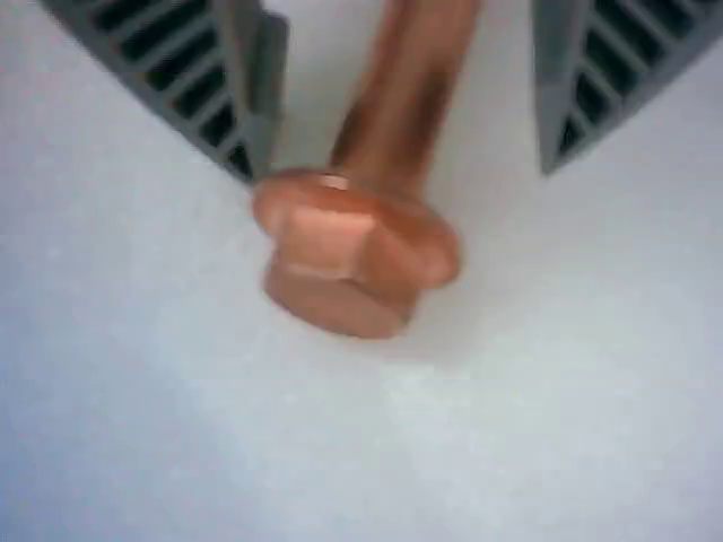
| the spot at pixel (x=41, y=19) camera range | 5.3 inches |
